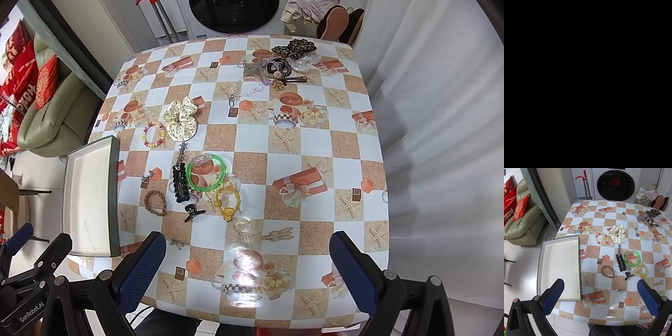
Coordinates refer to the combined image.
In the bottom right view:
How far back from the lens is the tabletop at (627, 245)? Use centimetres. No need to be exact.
The camera is 39 centimetres from the tabletop at (627, 245).
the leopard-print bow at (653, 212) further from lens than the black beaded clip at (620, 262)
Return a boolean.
True
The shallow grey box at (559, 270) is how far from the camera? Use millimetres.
Estimated at 386 millimetres.
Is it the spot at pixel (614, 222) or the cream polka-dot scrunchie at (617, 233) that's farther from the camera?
Farther: the spot at pixel (614, 222)
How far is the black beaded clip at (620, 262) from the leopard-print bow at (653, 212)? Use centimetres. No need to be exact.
Around 45 centimetres, point to point.
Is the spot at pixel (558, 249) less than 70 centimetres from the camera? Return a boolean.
True
